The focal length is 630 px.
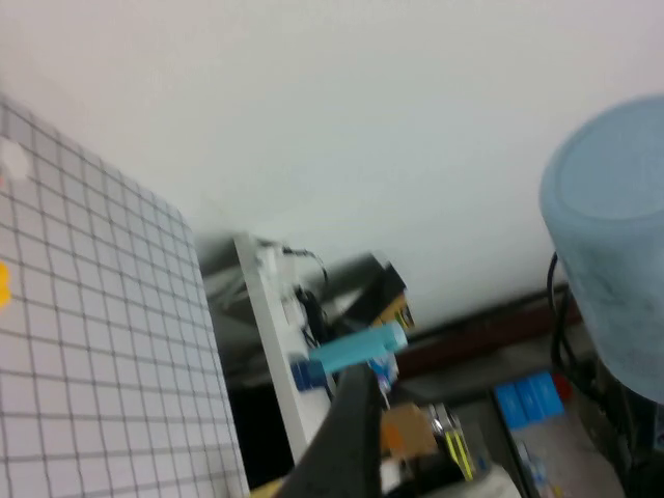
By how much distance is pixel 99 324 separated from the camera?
0.694 metres

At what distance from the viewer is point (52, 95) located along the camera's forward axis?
73.3 centimetres

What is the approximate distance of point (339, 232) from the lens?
1.299 m

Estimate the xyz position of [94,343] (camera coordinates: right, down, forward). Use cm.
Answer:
(-25.3, 9.4, 67.2)

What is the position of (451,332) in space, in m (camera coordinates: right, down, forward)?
(0.495, 0.326, 2.665)

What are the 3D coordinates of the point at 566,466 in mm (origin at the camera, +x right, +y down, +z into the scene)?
(1140, 1037, 3124)

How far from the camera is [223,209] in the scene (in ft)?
3.540

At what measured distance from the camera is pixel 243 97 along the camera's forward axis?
817 millimetres

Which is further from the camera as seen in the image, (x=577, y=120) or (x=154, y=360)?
(x=577, y=120)

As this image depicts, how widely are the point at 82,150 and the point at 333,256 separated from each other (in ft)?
2.257

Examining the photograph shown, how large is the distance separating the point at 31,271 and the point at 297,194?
0.541 metres

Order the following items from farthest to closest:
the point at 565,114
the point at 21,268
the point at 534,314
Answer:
the point at 534,314 → the point at 565,114 → the point at 21,268

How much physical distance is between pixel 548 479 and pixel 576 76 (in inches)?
104.18

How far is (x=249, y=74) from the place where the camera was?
2.559 feet

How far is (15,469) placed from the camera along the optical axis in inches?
19.70

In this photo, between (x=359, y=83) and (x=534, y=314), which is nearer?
(x=359, y=83)

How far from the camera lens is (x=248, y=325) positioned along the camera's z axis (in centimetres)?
147.9

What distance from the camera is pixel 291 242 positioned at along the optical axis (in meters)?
1.274

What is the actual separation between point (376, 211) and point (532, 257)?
792 mm

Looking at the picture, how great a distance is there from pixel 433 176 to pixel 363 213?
15.7cm

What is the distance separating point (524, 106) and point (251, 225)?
51.2 centimetres

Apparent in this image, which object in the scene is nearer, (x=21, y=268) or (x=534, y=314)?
(x=21, y=268)

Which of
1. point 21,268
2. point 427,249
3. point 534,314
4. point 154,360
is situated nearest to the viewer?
point 21,268
